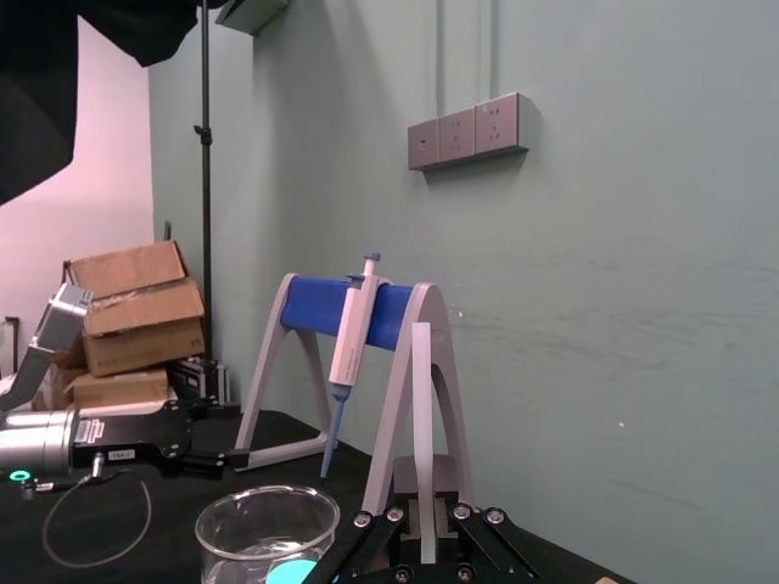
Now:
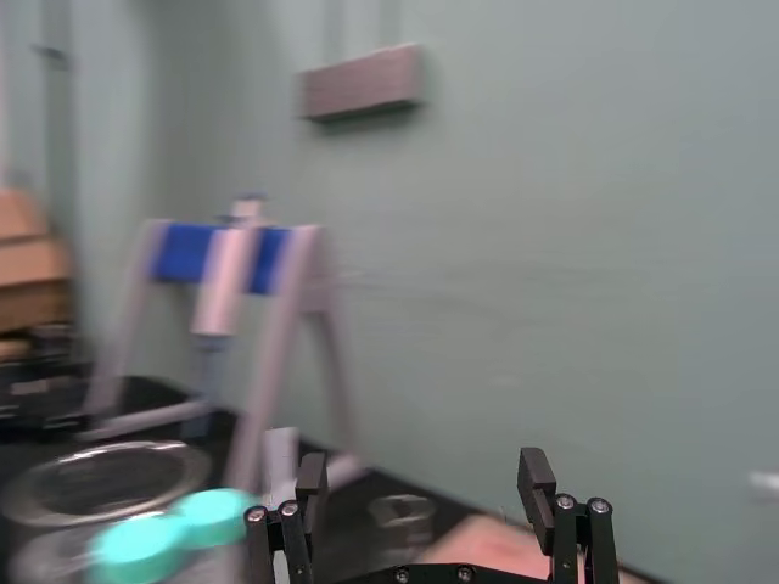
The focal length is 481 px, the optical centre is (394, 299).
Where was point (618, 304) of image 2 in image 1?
[754, 349]
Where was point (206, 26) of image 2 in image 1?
[323, 91]
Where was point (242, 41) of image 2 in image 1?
[355, 102]
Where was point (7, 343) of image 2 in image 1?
[159, 374]
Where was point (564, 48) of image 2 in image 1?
[677, 84]
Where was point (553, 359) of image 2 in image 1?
[679, 406]
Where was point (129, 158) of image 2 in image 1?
[257, 210]
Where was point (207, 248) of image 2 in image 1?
[331, 303]
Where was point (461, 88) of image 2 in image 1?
[568, 131]
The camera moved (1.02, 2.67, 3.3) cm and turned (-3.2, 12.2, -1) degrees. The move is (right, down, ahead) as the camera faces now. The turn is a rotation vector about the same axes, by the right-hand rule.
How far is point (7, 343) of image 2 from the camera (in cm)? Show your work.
In image 1: (159, 374)
Lens distortion: small
Corrected for the turn = (159, 374) rotated by (3.2, -12.2, 1) degrees = (16, 350)
Parallax in x = 16 - 7 = 9 px, too small to triangulate
Depth by eye ≈ 154.8 cm
